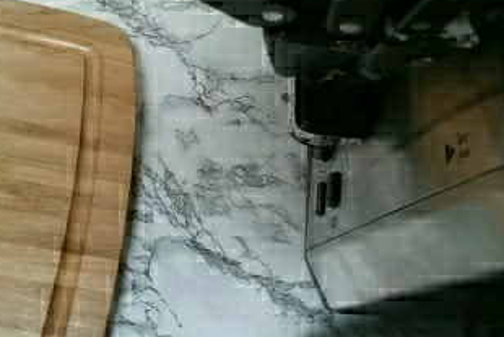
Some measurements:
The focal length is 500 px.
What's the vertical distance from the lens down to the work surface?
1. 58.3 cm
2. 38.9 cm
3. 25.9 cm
3
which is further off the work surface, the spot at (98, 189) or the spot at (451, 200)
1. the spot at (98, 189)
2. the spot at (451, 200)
2
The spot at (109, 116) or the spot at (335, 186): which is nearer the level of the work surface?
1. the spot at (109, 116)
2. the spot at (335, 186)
1
